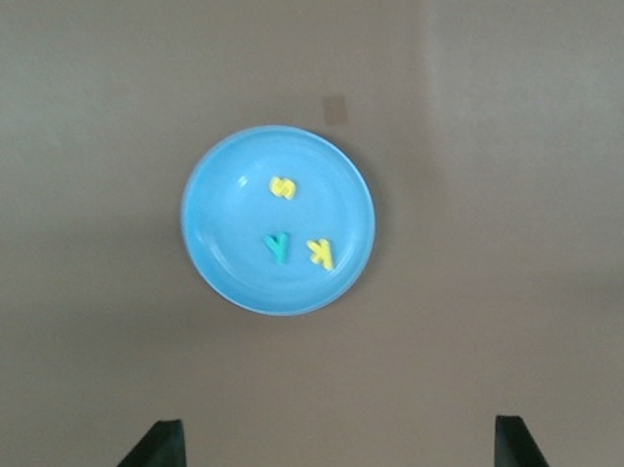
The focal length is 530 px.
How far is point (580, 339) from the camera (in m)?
0.60
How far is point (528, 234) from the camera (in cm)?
57.6
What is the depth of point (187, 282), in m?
0.58
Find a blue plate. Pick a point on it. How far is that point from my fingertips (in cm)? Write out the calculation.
Where the fingertips would meet: pixel (342, 427), depth: about 16.4 cm
Blue plate: pixel (277, 197), depth: about 55.8 cm
Ahead = object depth - fingertip depth = 55.8 - 16.4 = 39.4 cm
Right of the fingertips: about -9.4 cm
Down from the fingertips: about -9.7 cm
Total distance = sqrt(ahead^2 + right^2 + down^2) = sqrt(39.4^2 + (-9.4)^2 + (-9.7)^2) = 41.7 cm
